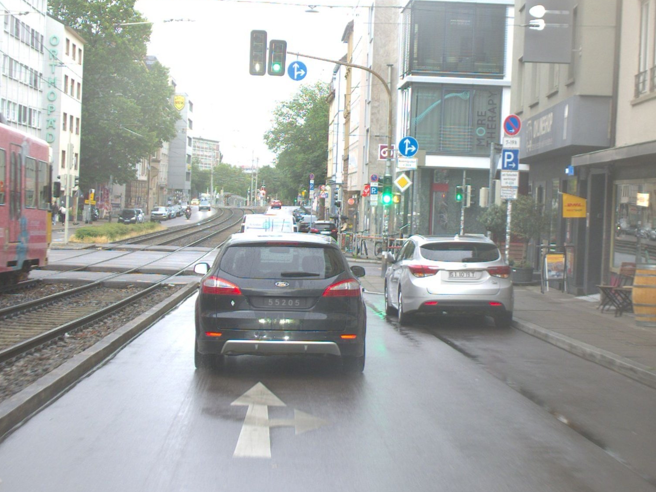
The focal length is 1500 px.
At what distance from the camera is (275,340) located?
14.6 m

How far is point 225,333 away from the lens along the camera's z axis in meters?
14.7

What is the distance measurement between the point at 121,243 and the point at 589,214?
42.5 m

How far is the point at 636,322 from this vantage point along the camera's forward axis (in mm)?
25186

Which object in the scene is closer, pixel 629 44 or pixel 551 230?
pixel 629 44

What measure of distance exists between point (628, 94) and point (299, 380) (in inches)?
654

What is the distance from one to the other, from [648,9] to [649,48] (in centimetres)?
83

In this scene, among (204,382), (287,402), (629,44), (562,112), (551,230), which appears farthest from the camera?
(551,230)

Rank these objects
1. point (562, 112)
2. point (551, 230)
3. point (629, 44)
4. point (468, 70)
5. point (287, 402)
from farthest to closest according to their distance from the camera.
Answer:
1. point (468, 70)
2. point (551, 230)
3. point (562, 112)
4. point (629, 44)
5. point (287, 402)

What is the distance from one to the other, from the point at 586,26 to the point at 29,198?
1193 cm

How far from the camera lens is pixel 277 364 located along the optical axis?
15.5 metres

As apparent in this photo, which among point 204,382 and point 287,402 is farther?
point 204,382

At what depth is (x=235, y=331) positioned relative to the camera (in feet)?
48.2

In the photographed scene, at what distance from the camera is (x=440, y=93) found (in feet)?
201

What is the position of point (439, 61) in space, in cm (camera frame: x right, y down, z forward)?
(455, -749, 6127)

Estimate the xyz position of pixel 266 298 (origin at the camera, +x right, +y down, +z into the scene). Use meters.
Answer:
(-0.60, 0.51, 14.72)

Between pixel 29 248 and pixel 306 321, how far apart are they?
17.6 metres

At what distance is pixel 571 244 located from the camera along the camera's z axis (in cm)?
3776

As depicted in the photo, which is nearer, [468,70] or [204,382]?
[204,382]

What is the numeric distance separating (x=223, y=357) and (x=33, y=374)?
2.04 meters

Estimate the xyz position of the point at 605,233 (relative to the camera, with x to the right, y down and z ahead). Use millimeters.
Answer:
(6015, -257, 32676)

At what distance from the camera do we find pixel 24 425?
11.0m

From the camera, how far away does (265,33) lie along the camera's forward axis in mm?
43131
